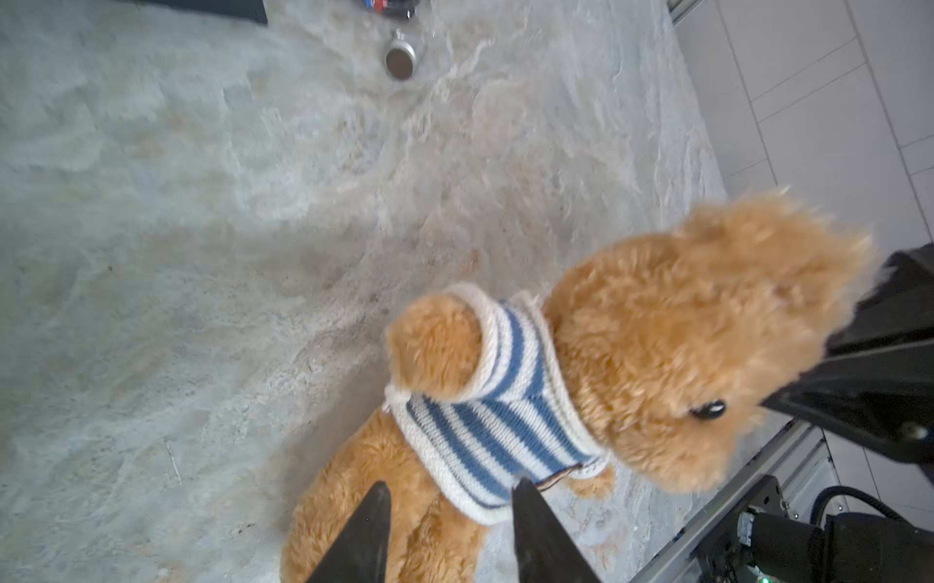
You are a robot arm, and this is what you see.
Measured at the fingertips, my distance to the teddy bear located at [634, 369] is 4 in.
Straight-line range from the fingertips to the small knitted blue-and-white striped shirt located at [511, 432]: 3 in.
